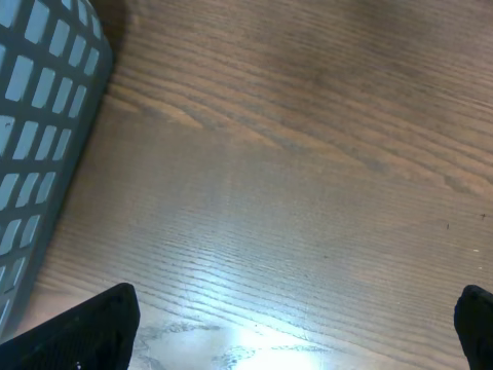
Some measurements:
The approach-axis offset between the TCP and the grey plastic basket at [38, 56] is 14.6 cm.
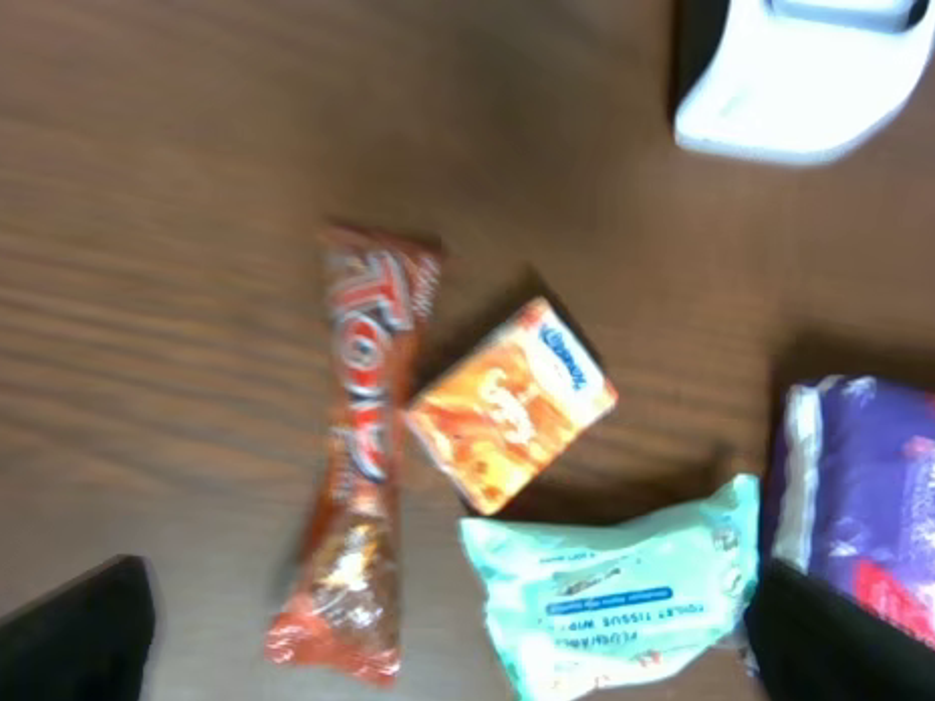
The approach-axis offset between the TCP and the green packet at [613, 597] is 11.2 cm.
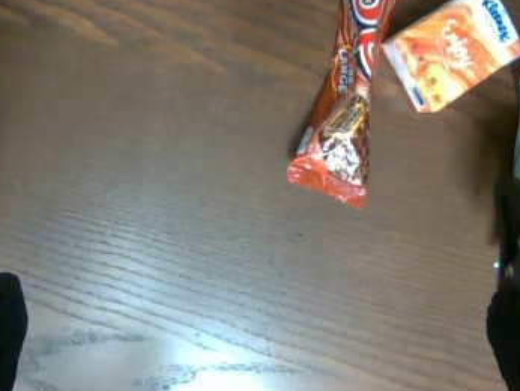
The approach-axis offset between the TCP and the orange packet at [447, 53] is 21.7 cm.
